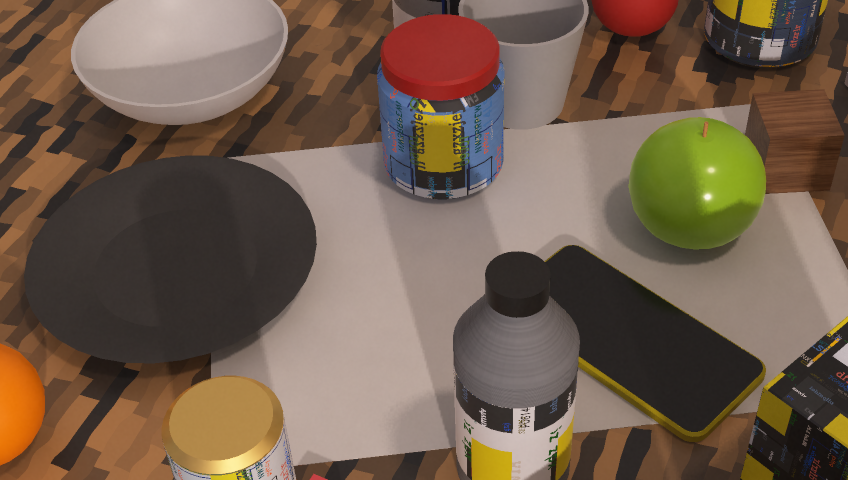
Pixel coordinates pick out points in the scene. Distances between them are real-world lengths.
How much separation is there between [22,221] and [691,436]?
17.96 inches

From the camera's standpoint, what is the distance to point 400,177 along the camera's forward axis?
816mm

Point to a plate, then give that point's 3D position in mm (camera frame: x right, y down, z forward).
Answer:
(170, 259), at (-162, 12, 786)

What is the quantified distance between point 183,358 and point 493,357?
0.715ft

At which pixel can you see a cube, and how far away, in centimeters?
[795, 139], 78.2 centimeters

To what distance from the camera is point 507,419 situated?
1.947ft

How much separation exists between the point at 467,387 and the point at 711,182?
225 mm

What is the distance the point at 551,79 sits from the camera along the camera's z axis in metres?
0.84

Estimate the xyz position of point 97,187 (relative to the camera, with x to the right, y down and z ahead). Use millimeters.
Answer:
(-217, -35, 819)

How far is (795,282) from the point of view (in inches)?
29.84

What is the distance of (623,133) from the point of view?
86.4 cm

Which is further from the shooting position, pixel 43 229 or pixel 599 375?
pixel 43 229

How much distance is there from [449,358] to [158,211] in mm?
230

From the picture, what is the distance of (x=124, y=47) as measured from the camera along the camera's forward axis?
927mm

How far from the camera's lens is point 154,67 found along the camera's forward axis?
93.1cm

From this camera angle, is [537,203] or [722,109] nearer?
[537,203]

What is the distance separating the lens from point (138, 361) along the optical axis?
71.0 centimetres

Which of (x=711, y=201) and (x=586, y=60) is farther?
(x=586, y=60)

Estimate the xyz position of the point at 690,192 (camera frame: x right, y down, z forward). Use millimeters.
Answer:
(158, -28, 729)
